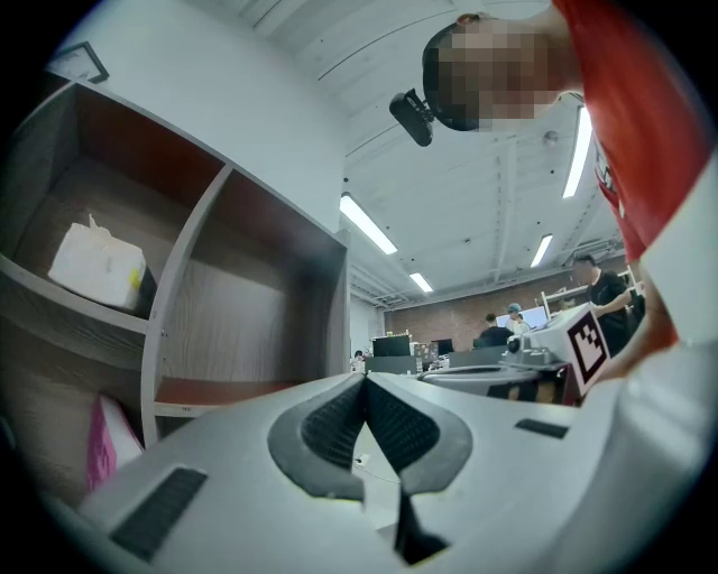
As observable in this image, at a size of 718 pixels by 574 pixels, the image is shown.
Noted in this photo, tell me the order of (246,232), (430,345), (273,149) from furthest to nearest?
(430,345), (273,149), (246,232)

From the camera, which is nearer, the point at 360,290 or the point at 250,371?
the point at 250,371

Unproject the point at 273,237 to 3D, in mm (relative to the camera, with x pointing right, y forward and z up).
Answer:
(-170, 305, 98)

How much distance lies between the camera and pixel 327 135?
2.225 ft

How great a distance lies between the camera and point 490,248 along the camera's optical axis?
9.338ft

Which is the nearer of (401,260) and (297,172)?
(297,172)

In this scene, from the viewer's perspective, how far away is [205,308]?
0.21 m

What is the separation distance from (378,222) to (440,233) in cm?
109.0

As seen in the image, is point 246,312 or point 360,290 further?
point 360,290

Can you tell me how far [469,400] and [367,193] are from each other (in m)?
2.31

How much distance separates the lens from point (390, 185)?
1.88 metres

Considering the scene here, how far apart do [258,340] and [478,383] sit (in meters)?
0.33

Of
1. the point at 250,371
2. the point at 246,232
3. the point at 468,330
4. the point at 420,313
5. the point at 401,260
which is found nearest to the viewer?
the point at 250,371

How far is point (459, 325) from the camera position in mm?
4137

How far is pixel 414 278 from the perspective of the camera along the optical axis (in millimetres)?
3649

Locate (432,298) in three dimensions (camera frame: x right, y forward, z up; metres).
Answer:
(2.119, 4.660, -0.351)

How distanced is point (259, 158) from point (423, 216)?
2.44 meters

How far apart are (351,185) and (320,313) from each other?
2.03 metres

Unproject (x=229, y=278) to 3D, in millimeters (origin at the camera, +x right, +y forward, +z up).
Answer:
(-231, 256, 14)

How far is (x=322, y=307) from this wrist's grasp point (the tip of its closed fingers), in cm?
24.4

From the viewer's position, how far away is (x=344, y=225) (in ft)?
8.19

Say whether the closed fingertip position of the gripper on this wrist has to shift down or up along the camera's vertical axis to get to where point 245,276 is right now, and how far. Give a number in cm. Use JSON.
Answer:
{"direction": "up", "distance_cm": 7.3}

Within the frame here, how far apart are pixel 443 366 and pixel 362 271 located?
245.1 cm

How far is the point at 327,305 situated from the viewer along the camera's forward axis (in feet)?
1.09

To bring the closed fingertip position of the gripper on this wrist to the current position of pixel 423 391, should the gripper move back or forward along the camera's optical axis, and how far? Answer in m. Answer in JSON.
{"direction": "back", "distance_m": 0.029}

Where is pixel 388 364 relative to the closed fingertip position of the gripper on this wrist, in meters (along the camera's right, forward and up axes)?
(0.418, 2.192, -1.086)

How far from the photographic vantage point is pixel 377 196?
205.3 cm
